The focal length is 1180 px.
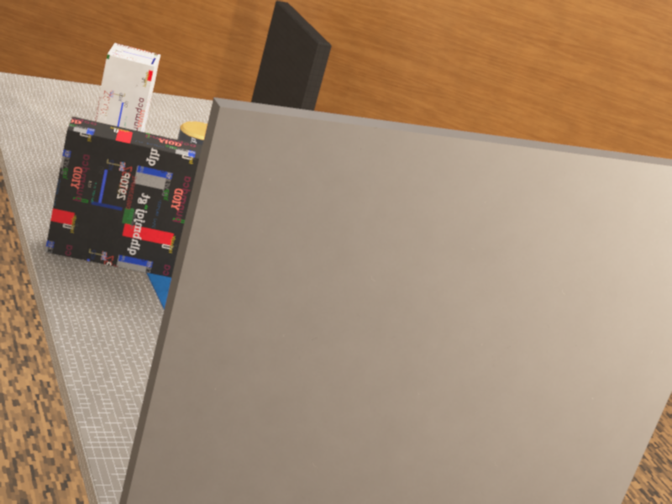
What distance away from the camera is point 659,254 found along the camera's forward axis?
1.16m

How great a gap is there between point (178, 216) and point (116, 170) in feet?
0.35

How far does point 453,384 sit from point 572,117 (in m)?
3.09

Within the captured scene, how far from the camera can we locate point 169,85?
173.20 inches

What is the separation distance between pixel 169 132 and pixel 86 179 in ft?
2.03

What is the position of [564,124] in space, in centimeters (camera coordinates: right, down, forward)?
(79.8, -44.5, 411.3)

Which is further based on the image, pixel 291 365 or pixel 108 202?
pixel 108 202

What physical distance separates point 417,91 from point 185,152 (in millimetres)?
2655

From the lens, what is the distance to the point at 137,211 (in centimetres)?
164.0

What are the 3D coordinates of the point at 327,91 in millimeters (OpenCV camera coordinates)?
(-32, -584, 4267)

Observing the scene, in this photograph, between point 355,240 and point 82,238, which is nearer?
point 355,240

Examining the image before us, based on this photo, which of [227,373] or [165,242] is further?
[165,242]

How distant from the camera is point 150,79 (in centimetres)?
183.4

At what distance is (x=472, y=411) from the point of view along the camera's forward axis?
1.17 meters

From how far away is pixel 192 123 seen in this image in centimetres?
196.2

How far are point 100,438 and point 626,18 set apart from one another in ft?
10.07

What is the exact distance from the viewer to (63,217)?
163.6 cm

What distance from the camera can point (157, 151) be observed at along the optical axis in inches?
63.15

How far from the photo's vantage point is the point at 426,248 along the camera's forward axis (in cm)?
105.7

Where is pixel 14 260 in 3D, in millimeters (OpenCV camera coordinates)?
(-972, 27, 3555)

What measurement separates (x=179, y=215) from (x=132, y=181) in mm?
81
